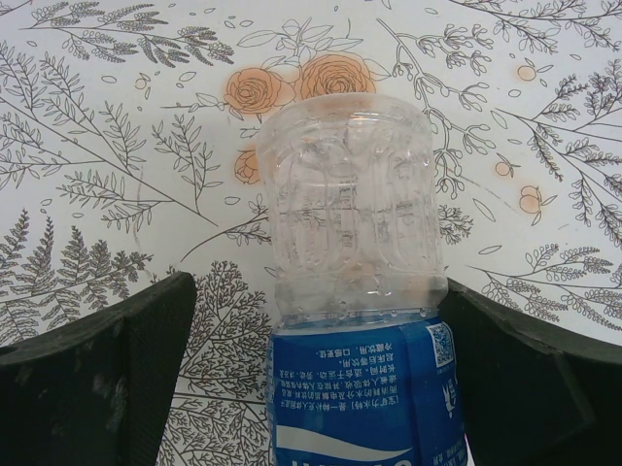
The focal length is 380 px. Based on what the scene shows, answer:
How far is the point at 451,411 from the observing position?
100 millimetres

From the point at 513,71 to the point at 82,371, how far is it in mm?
220

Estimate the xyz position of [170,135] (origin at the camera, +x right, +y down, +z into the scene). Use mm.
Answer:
(-67, -48, 185)

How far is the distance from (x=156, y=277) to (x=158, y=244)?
0.01 m

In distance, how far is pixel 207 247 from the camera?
0.565 feet

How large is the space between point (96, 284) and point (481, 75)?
21.1 centimetres

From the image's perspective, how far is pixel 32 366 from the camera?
66 mm

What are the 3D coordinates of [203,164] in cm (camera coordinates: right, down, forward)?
(-4.9, -3.3, 18.1)

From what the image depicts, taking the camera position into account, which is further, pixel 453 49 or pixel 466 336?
pixel 453 49

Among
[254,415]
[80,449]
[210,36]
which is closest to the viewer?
[80,449]

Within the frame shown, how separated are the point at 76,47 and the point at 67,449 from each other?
20.0 cm

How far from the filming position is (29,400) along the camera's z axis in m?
0.07

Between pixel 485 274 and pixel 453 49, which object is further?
pixel 453 49

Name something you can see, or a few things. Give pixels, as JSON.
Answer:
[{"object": "clear blue-labelled bottle", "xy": [355, 291]}]

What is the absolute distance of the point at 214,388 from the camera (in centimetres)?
15.9

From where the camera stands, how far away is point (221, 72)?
0.19 m

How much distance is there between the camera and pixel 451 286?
12.7cm

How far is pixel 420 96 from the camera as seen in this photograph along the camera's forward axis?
188 mm
